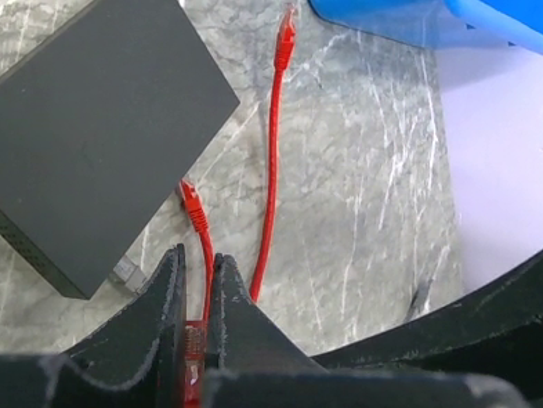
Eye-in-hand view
### What's the z-distance of point (32, 349) from the camera?
[a] 13.2 cm [b] 25.4 cm
b

### How much farther into the scene does point (231, 251) lie than point (191, 97)?
[a] 5.6 cm [b] 11.8 cm
a

### Tell me the distance from the camera to point (293, 204).
[a] 85.6 cm [b] 42.3 cm [c] 349.9 cm [d] 173.0 cm
b

